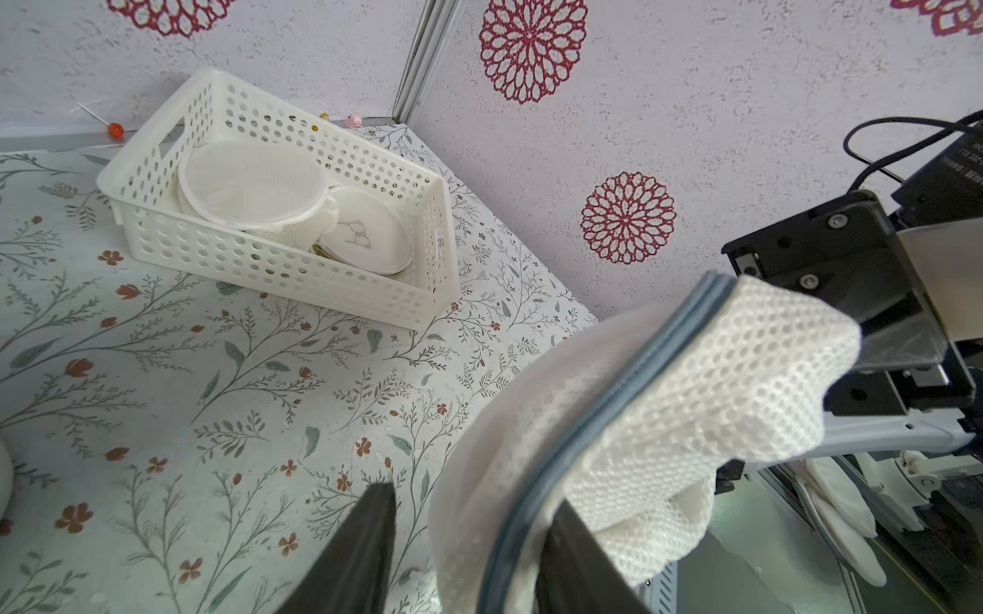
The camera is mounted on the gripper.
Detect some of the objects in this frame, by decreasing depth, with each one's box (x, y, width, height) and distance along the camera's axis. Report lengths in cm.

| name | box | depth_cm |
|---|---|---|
| white round lid | [318, 187, 95, 88] | 51.0 |
| white round lid | [178, 140, 152, 91] | 40.6 |
| white plastic basket | [97, 68, 363, 261] | 31.8 |

